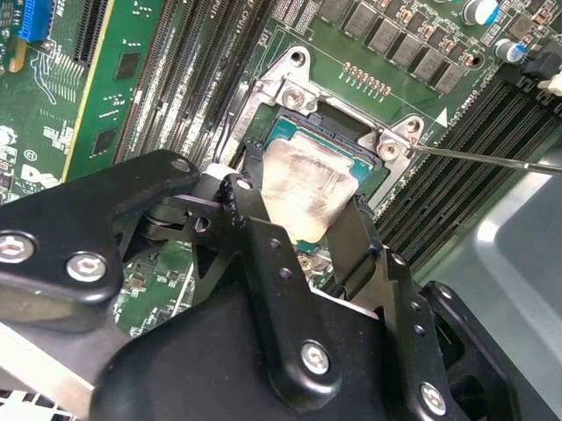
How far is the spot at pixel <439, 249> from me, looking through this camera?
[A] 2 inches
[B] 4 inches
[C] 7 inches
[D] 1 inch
C
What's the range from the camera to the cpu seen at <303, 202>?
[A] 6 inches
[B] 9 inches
A
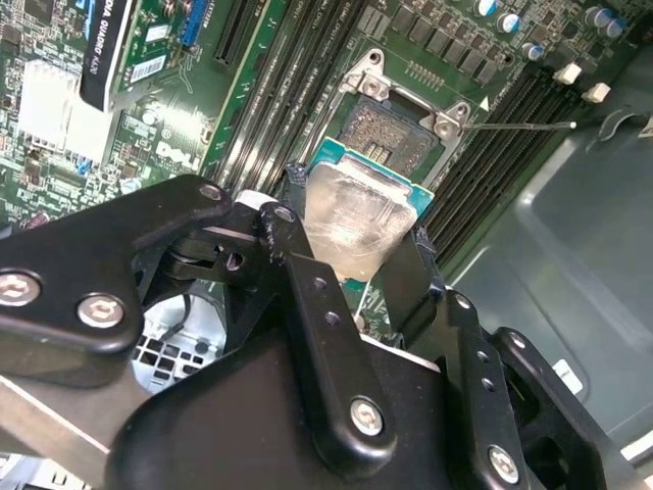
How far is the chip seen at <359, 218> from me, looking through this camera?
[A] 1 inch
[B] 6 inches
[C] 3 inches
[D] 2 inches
B
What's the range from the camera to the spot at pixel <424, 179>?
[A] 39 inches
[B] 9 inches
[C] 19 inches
B
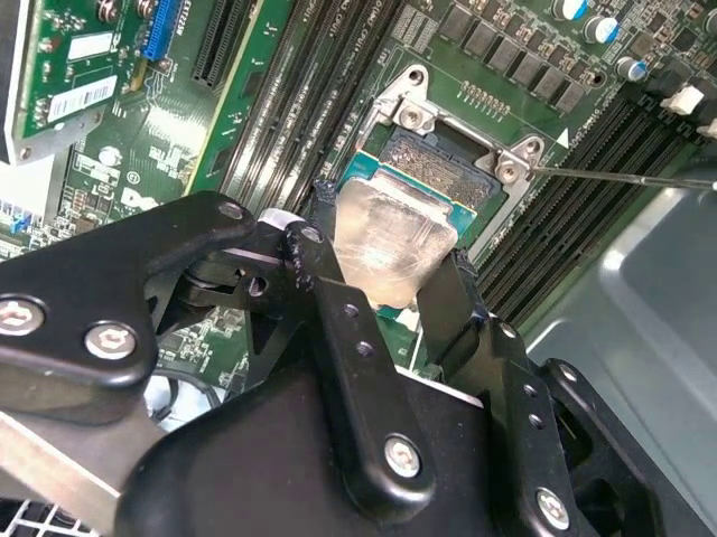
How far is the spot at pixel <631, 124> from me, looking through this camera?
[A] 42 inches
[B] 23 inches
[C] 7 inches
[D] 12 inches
C
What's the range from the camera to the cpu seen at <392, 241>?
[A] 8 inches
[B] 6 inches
B
